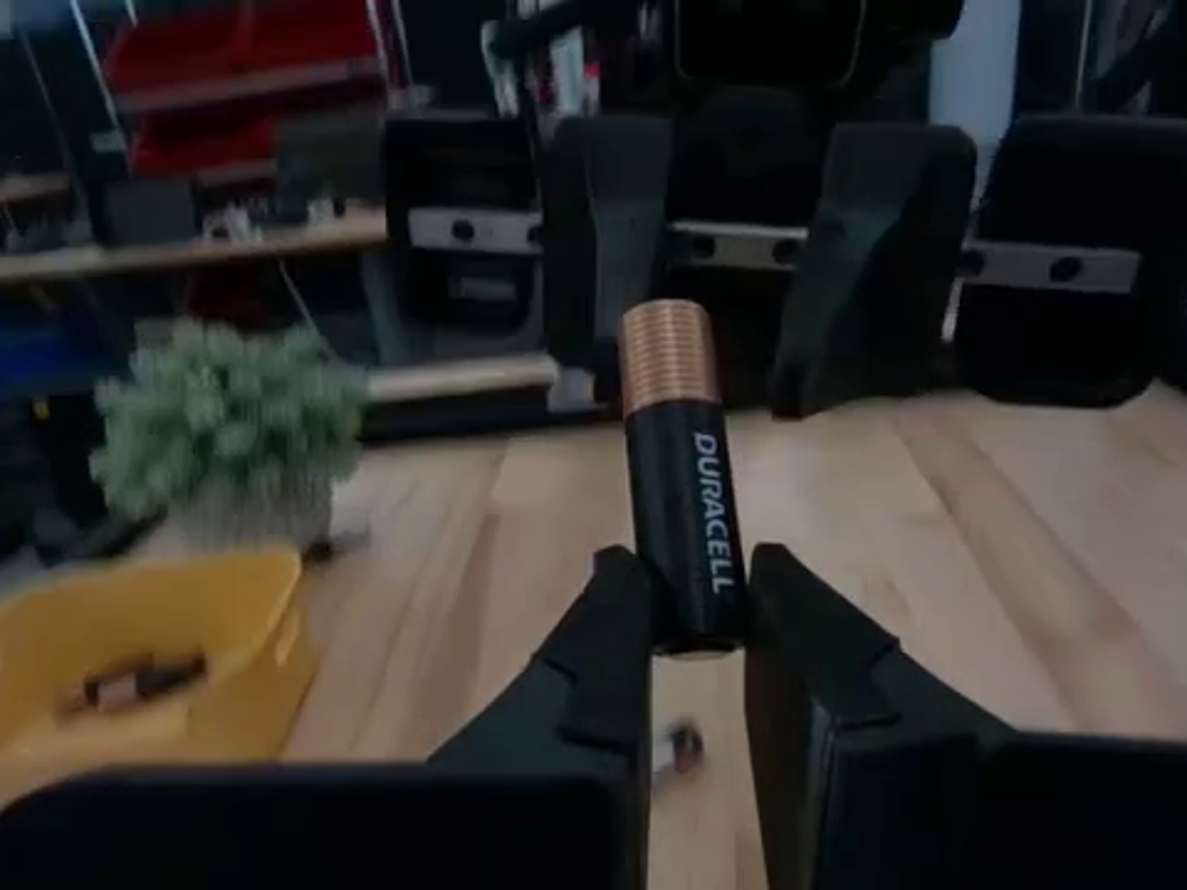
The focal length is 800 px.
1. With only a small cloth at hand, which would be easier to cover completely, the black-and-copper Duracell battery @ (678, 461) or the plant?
the black-and-copper Duracell battery
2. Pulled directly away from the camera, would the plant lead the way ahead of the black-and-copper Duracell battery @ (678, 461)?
yes
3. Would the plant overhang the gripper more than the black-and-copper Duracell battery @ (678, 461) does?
yes
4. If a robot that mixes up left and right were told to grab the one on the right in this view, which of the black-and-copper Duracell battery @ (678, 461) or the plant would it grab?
the plant
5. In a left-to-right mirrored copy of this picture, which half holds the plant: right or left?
right
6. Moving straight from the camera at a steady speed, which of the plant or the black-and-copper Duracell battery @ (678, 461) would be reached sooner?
the black-and-copper Duracell battery
